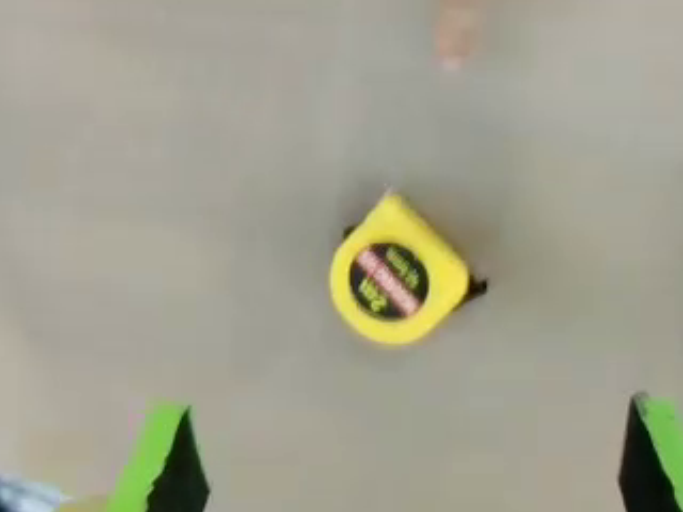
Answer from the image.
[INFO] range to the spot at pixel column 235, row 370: 41.4 cm.
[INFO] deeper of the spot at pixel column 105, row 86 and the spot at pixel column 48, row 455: The spot at pixel column 48, row 455.
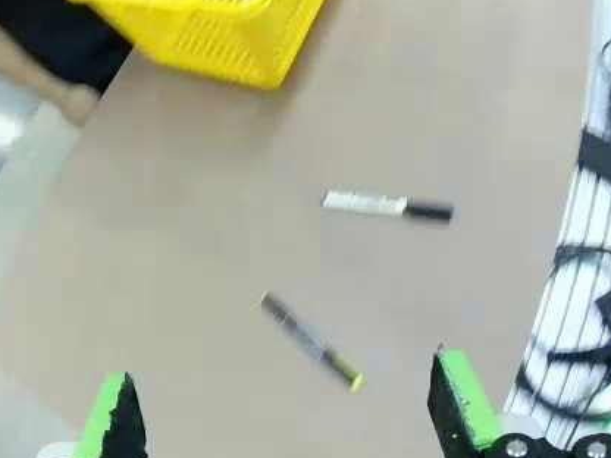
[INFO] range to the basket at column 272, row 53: 55.2 cm.
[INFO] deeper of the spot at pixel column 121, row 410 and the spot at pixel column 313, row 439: The spot at pixel column 313, row 439.
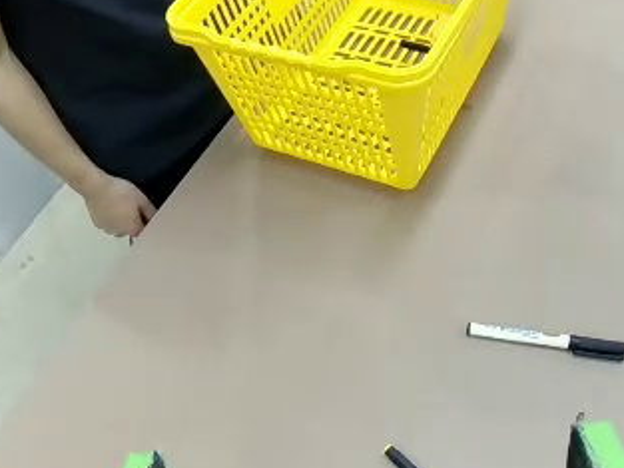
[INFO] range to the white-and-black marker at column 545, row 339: 58.5 cm.
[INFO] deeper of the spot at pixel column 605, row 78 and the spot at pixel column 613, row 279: The spot at pixel column 605, row 78.
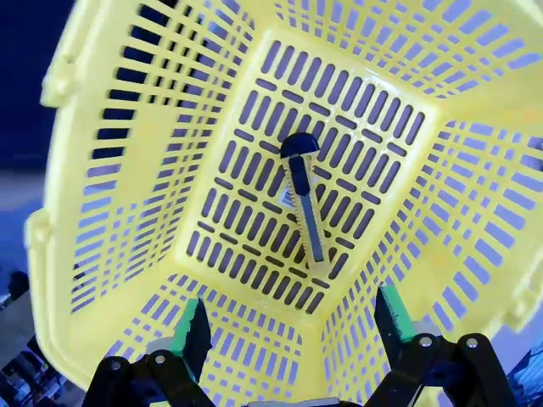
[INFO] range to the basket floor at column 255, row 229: 31.9 cm.
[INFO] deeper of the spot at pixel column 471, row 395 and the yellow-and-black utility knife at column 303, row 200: The yellow-and-black utility knife at column 303, row 200.
